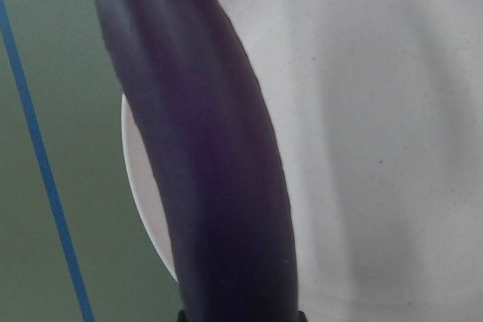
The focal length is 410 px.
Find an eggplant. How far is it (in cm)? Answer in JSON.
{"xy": [180, 60], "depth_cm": 9.6}
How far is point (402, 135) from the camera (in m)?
0.165
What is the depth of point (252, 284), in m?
0.102
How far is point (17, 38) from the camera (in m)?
0.275
